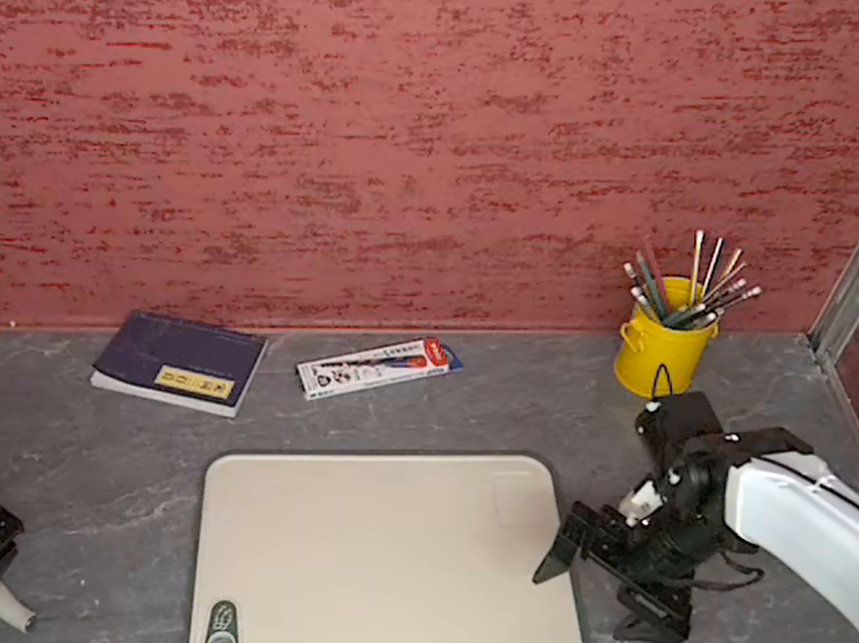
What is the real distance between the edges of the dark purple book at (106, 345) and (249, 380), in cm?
18.9
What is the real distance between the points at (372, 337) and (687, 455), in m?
0.583
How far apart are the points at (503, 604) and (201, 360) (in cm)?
47.6
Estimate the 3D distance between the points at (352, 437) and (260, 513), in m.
0.153
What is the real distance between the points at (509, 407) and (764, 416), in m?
0.304
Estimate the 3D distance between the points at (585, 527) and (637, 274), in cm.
37.7
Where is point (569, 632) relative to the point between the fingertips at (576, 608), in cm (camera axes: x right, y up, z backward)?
0.7, -3.4, -5.2
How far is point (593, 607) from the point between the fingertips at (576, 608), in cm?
8.4
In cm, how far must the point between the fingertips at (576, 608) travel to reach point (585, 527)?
9.4
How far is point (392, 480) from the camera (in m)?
1.087
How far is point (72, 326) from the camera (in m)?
1.258
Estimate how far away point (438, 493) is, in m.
1.085
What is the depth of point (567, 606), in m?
0.986
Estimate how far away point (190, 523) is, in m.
1.052
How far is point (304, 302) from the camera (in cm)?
124.2
